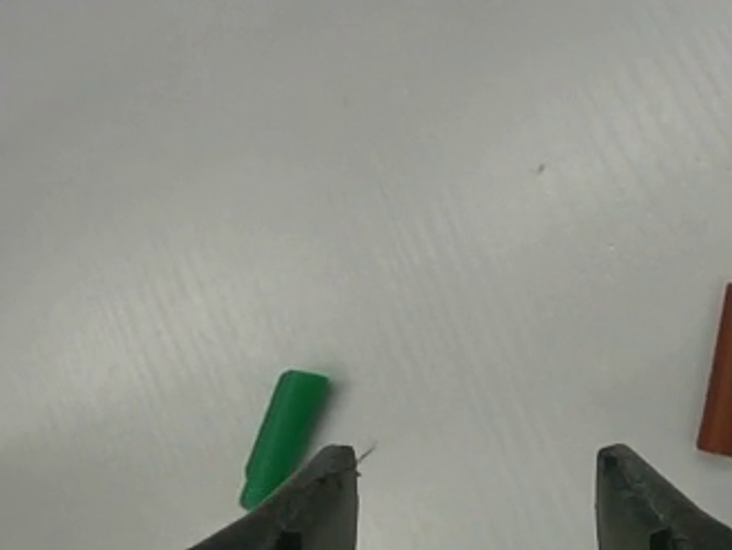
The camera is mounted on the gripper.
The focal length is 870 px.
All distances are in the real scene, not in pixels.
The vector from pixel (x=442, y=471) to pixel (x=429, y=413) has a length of 1.6 centimeters.
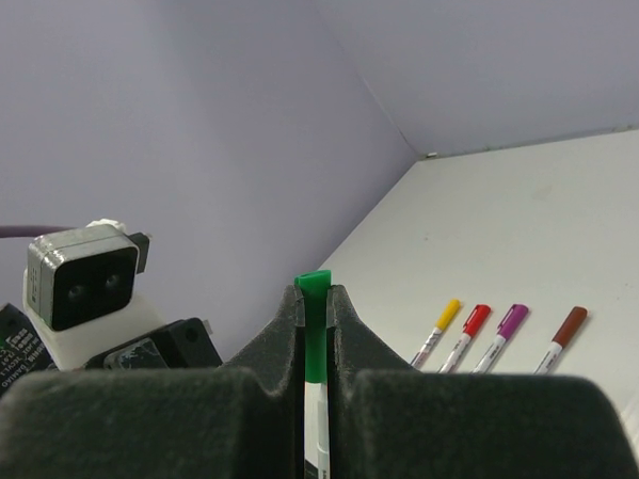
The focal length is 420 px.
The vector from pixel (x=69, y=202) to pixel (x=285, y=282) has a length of 39.9 centimeters.
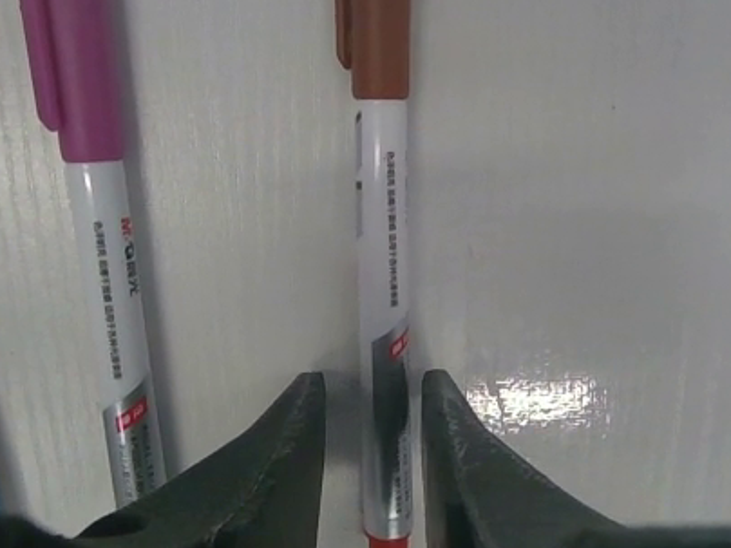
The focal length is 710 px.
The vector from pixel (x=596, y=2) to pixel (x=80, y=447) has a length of 14.0 centimeters.
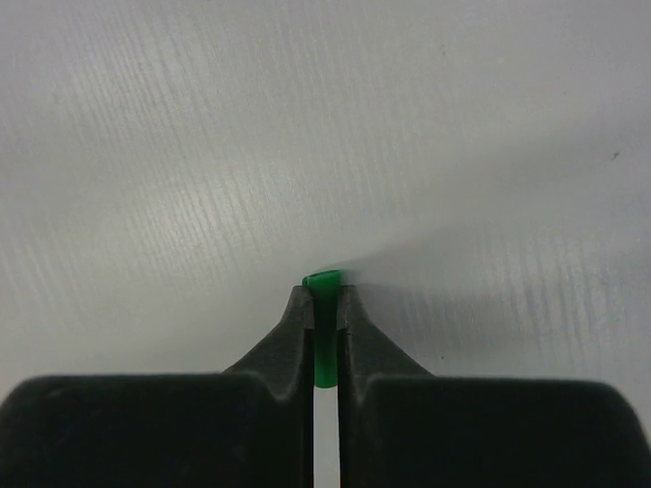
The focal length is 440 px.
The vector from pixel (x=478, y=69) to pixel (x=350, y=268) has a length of 7.3 centimeters.
